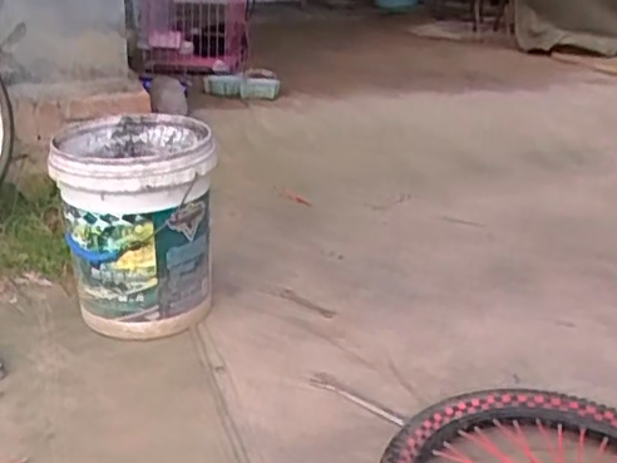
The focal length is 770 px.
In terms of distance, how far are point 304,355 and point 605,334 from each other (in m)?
0.557

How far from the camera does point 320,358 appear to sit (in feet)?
4.662

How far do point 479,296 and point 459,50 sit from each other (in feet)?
4.223

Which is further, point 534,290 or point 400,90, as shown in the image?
point 400,90

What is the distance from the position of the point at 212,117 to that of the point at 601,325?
4.677 ft

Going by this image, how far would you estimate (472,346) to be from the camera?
143.0cm

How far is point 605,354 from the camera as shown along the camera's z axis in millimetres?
1397

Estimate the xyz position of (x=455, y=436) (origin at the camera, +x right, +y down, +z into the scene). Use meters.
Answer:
(0.216, 0.301, 1.134)

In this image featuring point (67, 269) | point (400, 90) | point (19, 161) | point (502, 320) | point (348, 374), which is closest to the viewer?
point (348, 374)

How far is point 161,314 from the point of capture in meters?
1.474

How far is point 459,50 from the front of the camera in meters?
2.634

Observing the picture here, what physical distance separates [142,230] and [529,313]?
770 mm

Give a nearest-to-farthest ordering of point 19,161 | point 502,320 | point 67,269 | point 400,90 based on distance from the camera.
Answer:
point 502,320 → point 67,269 → point 19,161 → point 400,90

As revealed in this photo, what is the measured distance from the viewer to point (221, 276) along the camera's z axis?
5.544 ft

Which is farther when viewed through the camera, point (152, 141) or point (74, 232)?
point (152, 141)

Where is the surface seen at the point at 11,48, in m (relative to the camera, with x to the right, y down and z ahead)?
(-0.791, -0.489, 2.010)

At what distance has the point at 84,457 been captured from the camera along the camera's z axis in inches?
44.53

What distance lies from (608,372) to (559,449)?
0.258 meters

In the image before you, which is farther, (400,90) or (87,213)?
(400,90)

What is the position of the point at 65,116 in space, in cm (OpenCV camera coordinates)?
(-67.0, -31.9, 208.4)

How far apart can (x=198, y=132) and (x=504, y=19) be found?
1406 mm

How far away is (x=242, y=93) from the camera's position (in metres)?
2.874

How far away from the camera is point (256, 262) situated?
5.712 ft
